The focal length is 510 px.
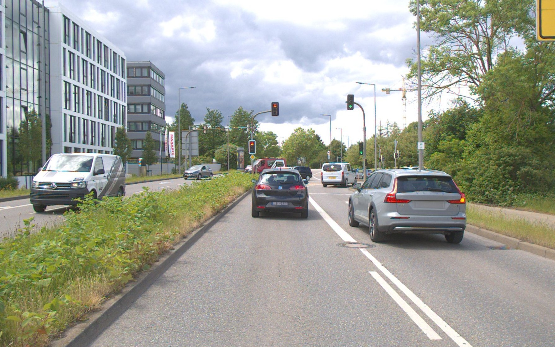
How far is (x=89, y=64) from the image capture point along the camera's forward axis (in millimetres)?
64392

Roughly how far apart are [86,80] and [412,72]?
48997 millimetres

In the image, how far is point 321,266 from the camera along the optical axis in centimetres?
797

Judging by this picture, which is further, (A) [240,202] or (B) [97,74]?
(B) [97,74]

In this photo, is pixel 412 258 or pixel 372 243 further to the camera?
pixel 372 243

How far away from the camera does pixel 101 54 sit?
6966cm

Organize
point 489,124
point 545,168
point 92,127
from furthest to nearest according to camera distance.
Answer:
point 92,127 → point 489,124 → point 545,168

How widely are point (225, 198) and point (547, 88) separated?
20501 mm

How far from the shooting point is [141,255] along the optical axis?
6640 mm

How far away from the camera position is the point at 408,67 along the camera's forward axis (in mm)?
27175

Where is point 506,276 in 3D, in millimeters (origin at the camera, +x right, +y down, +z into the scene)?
(3281, 1398, 7234)

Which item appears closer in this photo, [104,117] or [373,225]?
[373,225]

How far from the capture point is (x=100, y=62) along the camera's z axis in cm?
6948

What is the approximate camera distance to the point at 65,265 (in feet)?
17.6

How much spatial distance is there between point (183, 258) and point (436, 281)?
4032mm

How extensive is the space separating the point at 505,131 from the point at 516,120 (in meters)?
1.17

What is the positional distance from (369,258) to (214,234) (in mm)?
4001

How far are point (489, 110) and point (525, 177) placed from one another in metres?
4.39

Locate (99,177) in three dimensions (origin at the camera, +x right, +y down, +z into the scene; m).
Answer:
(-6.17, 0.15, 17.69)

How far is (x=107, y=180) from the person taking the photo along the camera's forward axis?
723 inches

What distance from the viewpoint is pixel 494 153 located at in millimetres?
26806

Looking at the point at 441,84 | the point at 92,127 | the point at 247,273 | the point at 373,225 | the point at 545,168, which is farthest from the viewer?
the point at 92,127

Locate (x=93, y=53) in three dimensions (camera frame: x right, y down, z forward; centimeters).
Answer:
(-2385, -1487, 6587)
